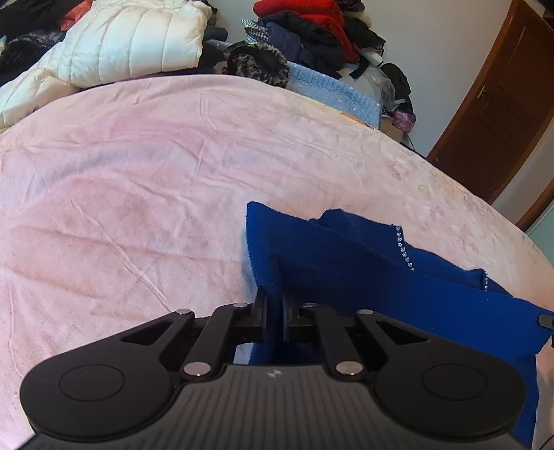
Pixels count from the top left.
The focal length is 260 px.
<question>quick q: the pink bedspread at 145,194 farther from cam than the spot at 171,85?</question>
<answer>no</answer>
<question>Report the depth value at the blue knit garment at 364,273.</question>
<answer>0.188 m</answer>
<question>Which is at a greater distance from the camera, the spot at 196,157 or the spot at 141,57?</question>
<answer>the spot at 141,57</answer>
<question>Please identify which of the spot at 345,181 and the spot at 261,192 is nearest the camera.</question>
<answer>the spot at 261,192</answer>
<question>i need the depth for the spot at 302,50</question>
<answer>1.146 m</answer>
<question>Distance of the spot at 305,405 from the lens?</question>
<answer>0.046 m</answer>
